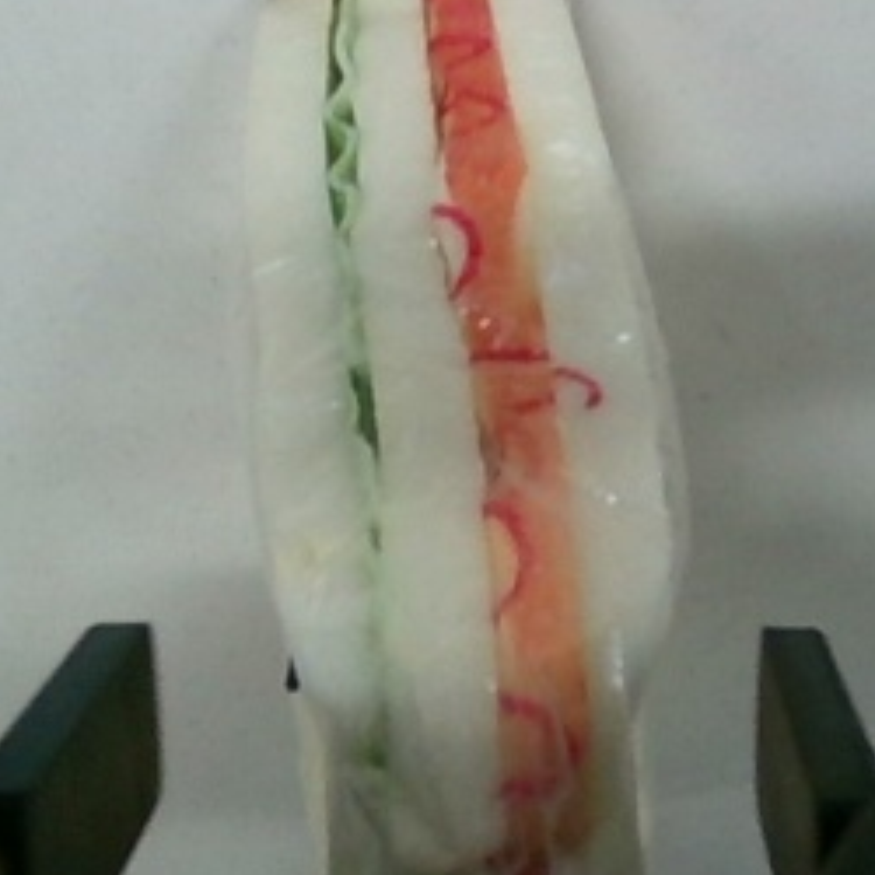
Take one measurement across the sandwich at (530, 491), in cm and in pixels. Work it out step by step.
Real span ≈ 4.9 cm
Endpoints: (261, 525), (682, 473)
Span in pixels = sqrt((682 - 261)^2 + (525 - 473)^2) = 424 px
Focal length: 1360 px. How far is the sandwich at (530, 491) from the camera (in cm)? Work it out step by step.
Depth = focal length * real span / span in pixels = 1360 * 4.9 / 424 = 15.7 cm
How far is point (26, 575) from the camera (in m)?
0.23
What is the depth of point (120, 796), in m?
0.14
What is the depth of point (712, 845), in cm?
24.7
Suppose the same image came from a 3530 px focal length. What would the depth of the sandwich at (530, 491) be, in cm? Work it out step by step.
Depth = focal length * real span / span in pixels = 3530 * 4.9 / 424 = 40.8 cm
